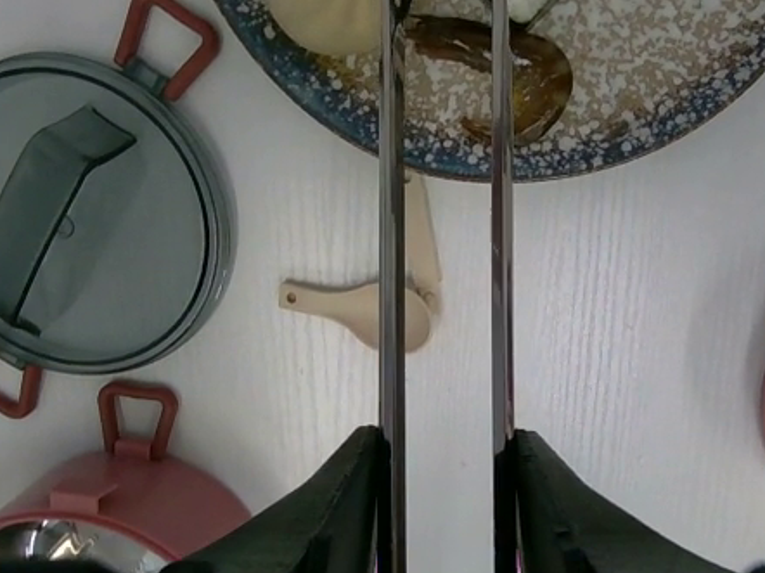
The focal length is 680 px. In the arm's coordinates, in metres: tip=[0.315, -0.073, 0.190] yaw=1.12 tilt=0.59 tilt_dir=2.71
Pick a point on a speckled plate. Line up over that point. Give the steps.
Speckled plate: at (668, 25)
Going straight down, the gripper lands at: (459, 297)
Offset right in the picture ~ 0.086 m
Offset up in the picture ~ 0.121 m
Picture right, in the arm's axes = (cos(yaw), sin(yaw)) = (cos(1.12), sin(1.12)) = (0.436, 0.900)
Picture up, in the arm's axes = (-sin(yaw), cos(yaw)) = (-0.900, 0.436)
Move = offset right * picture right + offset up * picture up = 0.086 * (0.436, 0.900) + 0.121 * (-0.900, 0.436) = (-0.071, 0.130) m
Target = tip + move = (0.315, -0.073) + (-0.071, 0.130) = (0.244, 0.057) m
Length of the move = sqrt((-0.071)**2 + 0.130**2) = 0.148 m
Lined up already (within 0.02 m)? 0.148 >= 0.02, so no
